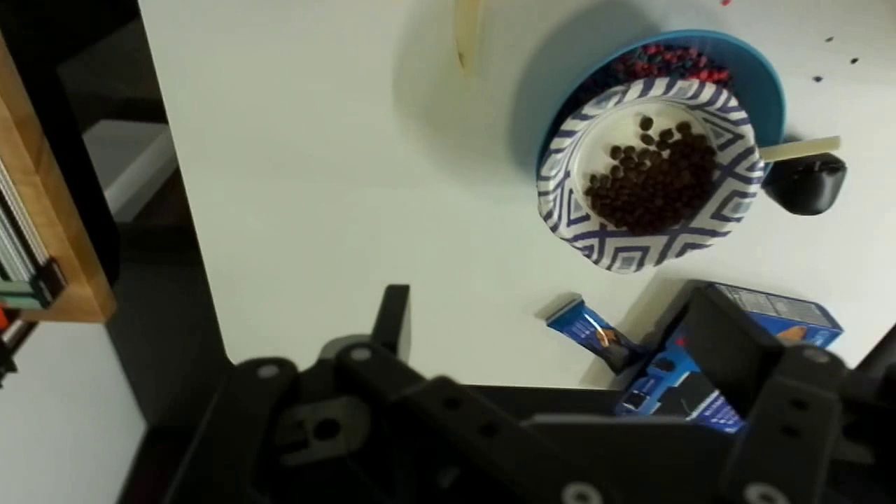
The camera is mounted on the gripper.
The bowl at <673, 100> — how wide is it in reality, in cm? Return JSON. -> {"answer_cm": 15.9}
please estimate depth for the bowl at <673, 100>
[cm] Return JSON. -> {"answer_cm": 38.3}
